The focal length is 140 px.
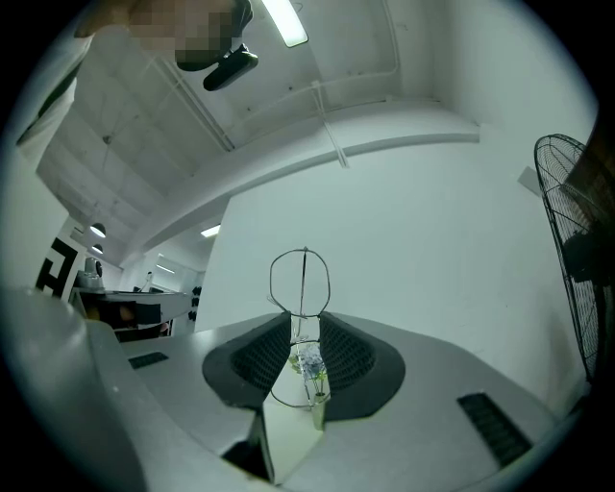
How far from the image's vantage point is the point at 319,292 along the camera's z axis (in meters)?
0.563

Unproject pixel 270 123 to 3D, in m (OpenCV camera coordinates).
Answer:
(-0.465, -1.487, 1.469)

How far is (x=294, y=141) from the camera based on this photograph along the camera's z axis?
1.194 m

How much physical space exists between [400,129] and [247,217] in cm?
128.4

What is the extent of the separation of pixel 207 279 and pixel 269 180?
2.780 feet

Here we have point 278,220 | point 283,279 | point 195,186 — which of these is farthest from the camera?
point 195,186

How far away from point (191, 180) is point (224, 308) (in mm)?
2339

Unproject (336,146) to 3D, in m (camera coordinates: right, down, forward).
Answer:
(0.200, -0.677, 0.896)

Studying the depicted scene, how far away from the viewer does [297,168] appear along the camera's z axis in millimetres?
992

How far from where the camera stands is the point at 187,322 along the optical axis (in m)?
2.919

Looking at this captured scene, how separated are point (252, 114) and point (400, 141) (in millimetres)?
1669

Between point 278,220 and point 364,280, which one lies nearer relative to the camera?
point 364,280

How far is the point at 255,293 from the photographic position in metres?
0.659

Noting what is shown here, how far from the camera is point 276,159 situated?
1.122m

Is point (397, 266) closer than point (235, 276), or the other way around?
point (397, 266)

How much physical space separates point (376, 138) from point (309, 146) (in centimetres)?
51.2

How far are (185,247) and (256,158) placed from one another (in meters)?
3.435

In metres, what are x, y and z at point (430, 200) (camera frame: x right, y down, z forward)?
(0.584, -0.207, 0.562)

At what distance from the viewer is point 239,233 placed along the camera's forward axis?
0.902 m

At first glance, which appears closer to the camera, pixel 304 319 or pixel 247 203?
pixel 304 319

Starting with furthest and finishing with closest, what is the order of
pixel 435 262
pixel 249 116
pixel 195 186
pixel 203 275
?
pixel 203 275, pixel 195 186, pixel 249 116, pixel 435 262

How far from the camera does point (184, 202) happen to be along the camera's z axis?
5.150ft

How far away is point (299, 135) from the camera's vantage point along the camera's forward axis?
4.057 feet
